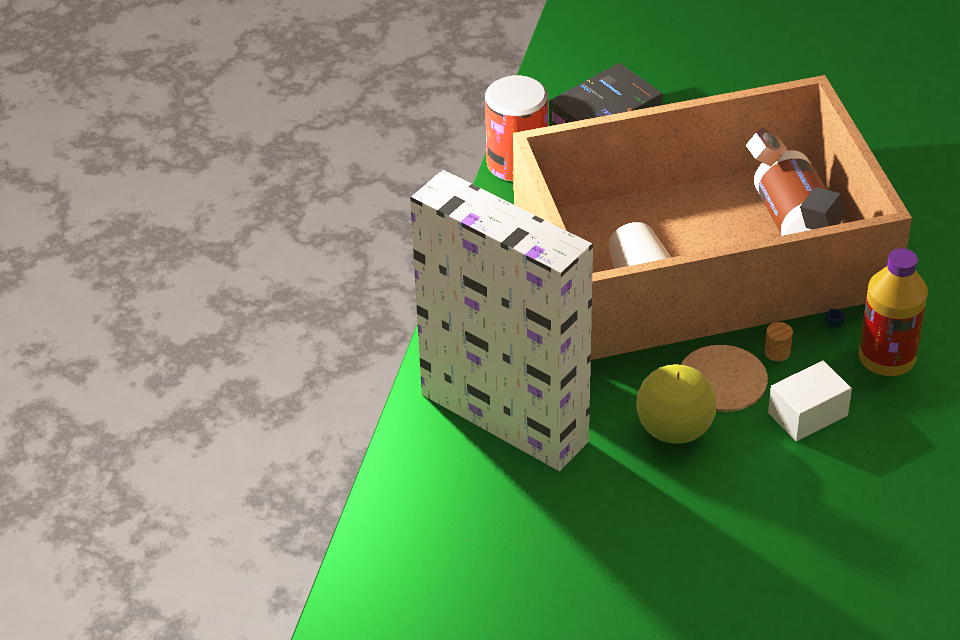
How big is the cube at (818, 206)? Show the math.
True span ~ 4.7 cm
Endpoints: (801, 210), (842, 202)
Apparent span = sqrt((842 - 801)**2 + (210 - 202)**2) = 42 px
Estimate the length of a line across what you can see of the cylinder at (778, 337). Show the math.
True span ~ 4.3 cm
Endpoints: (776, 360), (780, 322)
Apparent span = sqrt((780 - 776)**2 + (360 - 322)**2) = 38 px
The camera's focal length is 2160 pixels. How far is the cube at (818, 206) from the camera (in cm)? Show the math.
Depth = focal length * true span / apparent span = 2160 * 4.7 / 42 = 241.7 cm
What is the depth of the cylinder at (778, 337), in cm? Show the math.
Depth = focal length * true span / apparent span = 2160 * 4.3 / 38 = 244.4 cm
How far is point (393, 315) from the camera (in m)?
3.740
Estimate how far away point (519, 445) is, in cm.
228.1
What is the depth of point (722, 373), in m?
2.353
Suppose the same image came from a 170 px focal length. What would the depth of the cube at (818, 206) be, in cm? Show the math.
Depth = focal length * true span / apparent span = 170 * 4.7 / 42 = 19.0 cm
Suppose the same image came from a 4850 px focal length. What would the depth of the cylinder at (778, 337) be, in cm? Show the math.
Depth = focal length * true span / apparent span = 4850 * 4.3 / 38 = 548.8 cm
